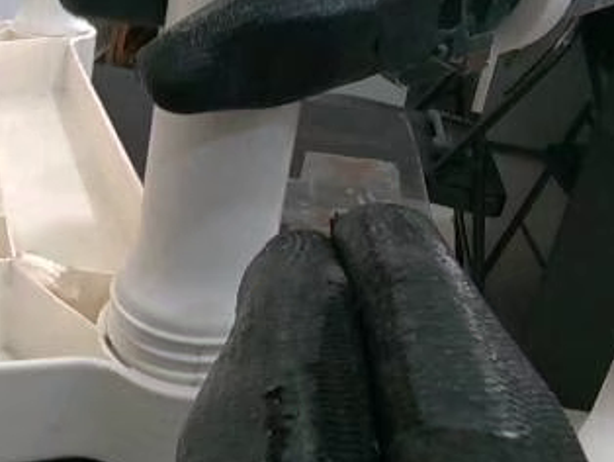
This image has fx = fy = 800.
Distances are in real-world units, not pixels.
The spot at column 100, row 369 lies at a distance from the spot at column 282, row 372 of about 16.9 centimeters.
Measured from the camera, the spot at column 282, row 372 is 6.5 centimeters away.
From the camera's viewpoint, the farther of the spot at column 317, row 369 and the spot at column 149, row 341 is the spot at column 149, row 341.
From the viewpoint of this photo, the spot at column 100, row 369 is 22.2 centimeters away.
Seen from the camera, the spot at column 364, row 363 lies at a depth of 7.0 centimeters.
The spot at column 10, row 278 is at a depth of 24.4 centimeters.
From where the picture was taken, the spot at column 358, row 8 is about 15.8 centimeters away.
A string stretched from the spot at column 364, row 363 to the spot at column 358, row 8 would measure 10.5 centimeters.
